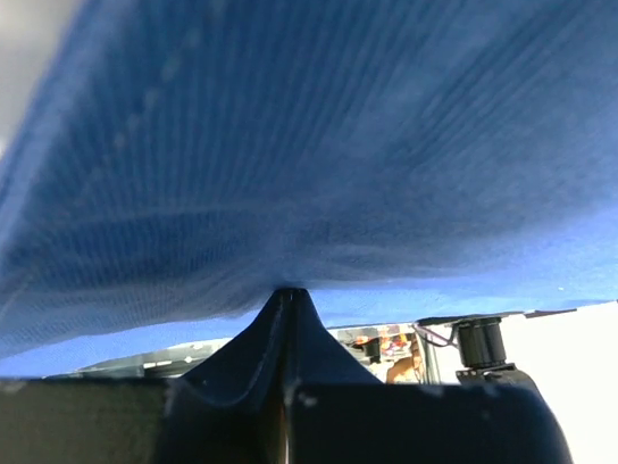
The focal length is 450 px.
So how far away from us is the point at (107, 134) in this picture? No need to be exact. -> 64 millimetres.
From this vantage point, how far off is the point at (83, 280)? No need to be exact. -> 102 millimetres.
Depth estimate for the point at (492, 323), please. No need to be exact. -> 591 millimetres.
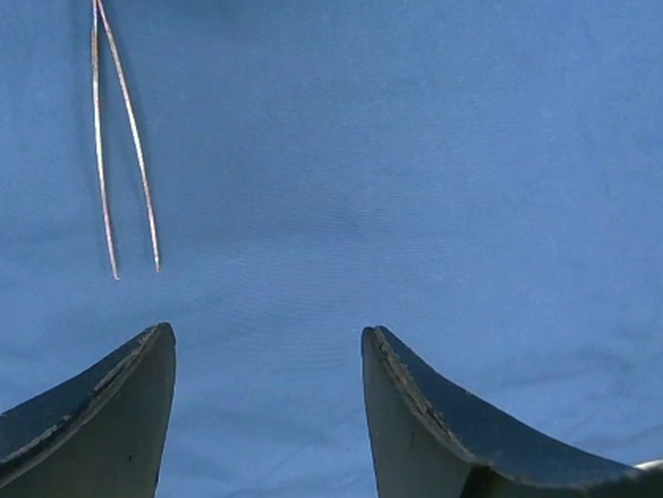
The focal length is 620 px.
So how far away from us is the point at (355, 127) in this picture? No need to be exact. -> 250 millimetres.
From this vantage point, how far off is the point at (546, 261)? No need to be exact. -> 322 millimetres.
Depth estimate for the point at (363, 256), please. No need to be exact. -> 286 millimetres.
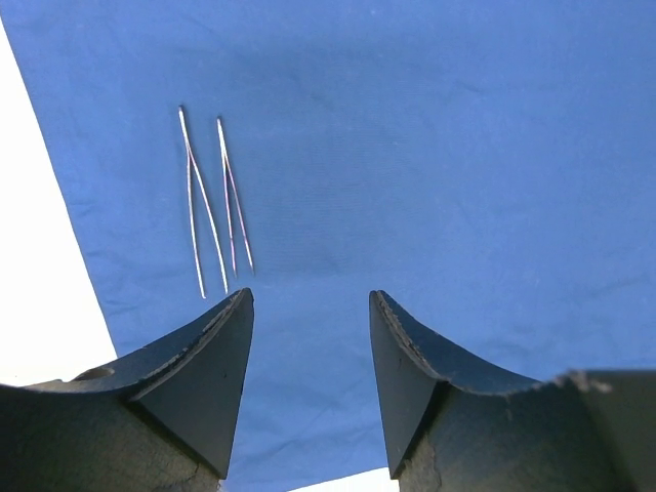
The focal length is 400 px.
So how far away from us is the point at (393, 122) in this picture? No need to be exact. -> 290 millimetres.
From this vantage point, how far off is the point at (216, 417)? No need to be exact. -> 101 millimetres.
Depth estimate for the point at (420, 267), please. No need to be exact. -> 337 millimetres.
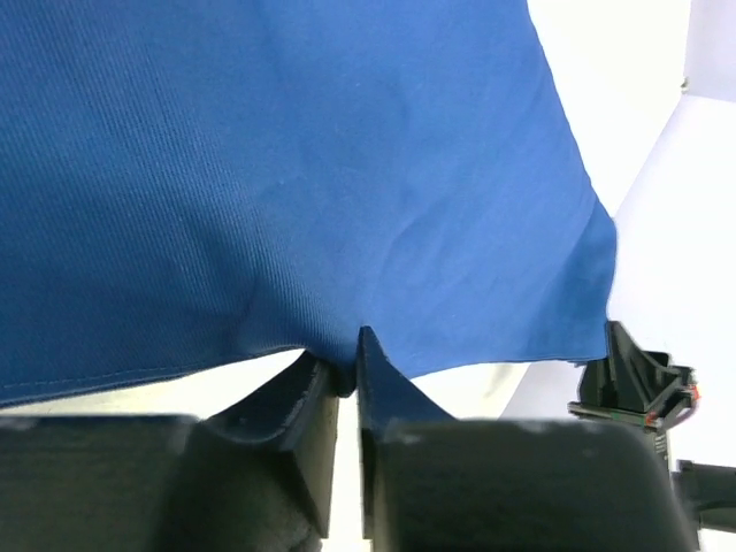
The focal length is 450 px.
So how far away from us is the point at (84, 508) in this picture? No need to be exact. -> 30 millimetres.
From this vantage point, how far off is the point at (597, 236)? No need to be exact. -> 404 millimetres.
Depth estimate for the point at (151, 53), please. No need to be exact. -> 84 millimetres.
